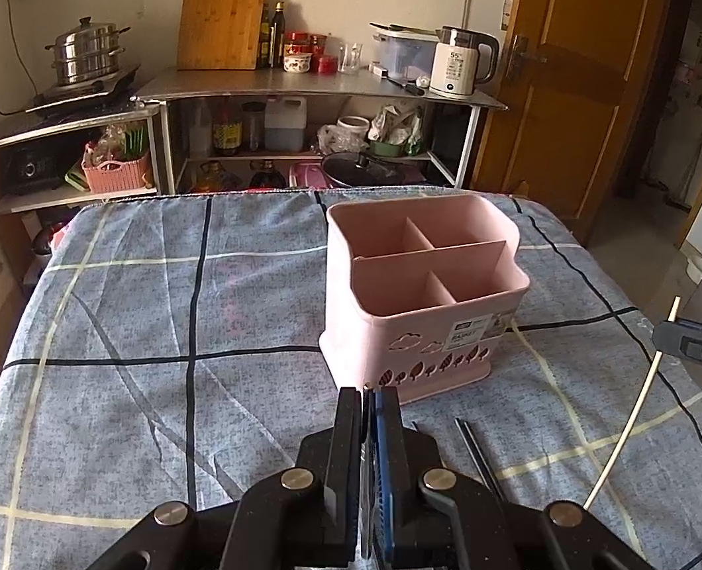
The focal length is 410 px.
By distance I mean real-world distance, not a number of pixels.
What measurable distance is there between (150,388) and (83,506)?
12.2cm

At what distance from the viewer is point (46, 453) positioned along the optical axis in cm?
24.7

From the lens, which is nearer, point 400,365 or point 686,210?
point 400,365

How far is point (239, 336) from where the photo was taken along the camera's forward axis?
0.373 m

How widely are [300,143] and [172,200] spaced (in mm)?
1056

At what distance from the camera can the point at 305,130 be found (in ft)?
4.941

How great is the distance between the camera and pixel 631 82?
1.319 meters

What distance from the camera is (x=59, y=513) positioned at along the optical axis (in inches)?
8.39

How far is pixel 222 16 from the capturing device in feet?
3.949

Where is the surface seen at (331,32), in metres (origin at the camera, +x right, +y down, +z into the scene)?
(-0.088, -0.993, 1.379)

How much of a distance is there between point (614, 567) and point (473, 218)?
33.0 cm

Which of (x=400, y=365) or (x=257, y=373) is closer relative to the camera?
(x=400, y=365)

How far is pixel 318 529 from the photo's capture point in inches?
2.64

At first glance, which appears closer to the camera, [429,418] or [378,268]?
[378,268]

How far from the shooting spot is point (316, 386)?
0.342 metres

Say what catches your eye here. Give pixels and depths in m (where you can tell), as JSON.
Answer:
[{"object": "cream chopstick", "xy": [636, 406]}, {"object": "pink divided basket", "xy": [422, 294], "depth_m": 0.322}, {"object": "metal shelf", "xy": [323, 85], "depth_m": 1.174}, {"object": "wooden door", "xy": [575, 49], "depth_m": 1.207}, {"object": "blue checked tablecloth", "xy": [144, 393], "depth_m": 0.311}, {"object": "kettle", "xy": [462, 62], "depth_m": 1.122}]

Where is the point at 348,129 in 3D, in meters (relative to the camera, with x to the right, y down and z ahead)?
(-0.016, -0.606, 1.510)

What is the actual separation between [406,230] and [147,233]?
0.354 meters
